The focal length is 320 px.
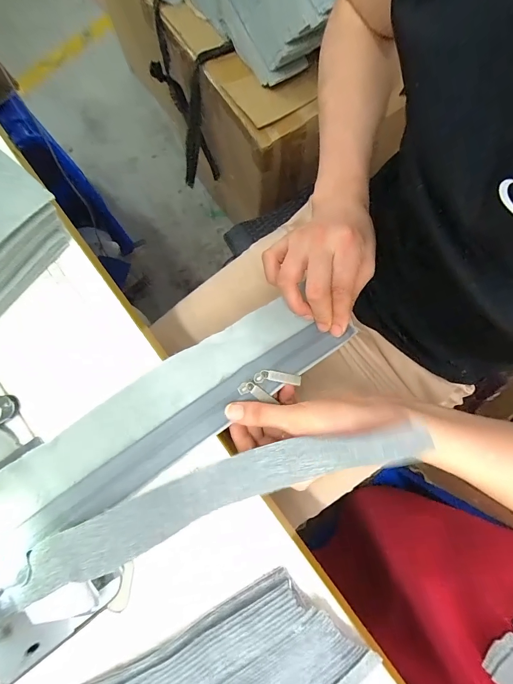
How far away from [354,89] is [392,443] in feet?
1.091

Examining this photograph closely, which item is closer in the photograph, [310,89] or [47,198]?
[47,198]

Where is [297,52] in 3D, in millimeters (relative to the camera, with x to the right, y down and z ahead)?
(64, -456, 501)

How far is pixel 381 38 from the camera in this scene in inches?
11.94

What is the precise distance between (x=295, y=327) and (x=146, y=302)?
0.824 metres

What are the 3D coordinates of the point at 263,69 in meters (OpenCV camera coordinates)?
(0.011, -0.441, 0.515)

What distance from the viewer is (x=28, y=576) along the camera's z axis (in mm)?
236

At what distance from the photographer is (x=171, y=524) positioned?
0.242 m

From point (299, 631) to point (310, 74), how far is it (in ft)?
2.440

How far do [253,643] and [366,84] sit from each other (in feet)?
1.602

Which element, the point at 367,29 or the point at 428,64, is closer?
the point at 428,64

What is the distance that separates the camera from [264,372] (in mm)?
286

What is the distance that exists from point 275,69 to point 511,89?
0.408 metres

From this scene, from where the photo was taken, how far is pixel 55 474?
0.841ft

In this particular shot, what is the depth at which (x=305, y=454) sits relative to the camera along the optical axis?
0.814 ft

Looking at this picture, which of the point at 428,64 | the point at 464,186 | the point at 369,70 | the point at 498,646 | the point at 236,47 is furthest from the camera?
the point at 236,47

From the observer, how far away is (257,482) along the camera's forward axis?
0.843 feet

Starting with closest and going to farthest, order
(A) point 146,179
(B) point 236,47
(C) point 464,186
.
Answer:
(C) point 464,186
(B) point 236,47
(A) point 146,179

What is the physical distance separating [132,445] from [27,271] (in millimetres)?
171

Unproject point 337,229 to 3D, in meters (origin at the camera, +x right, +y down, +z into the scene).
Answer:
(0.068, -0.095, 0.268)

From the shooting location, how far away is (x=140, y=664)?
0.232 m

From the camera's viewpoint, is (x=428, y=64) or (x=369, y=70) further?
(x=369, y=70)

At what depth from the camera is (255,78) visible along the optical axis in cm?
54.2
